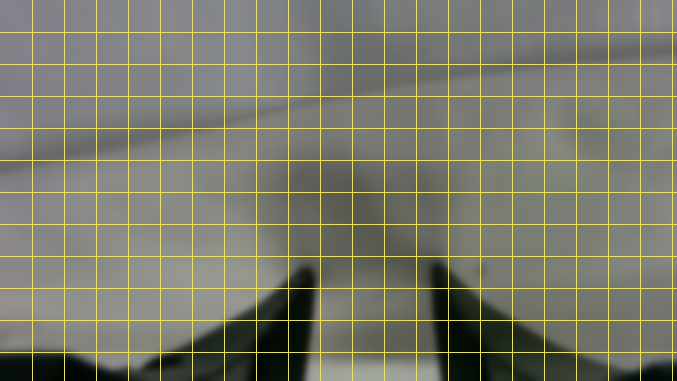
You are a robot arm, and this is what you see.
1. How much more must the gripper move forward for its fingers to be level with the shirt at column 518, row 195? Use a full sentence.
The approach depth from the fingertips to the shirt at column 518, row 195 is about 1 cm.
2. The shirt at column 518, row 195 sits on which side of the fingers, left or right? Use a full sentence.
With respect to the fingers, the shirt at column 518, row 195 is located on the right.
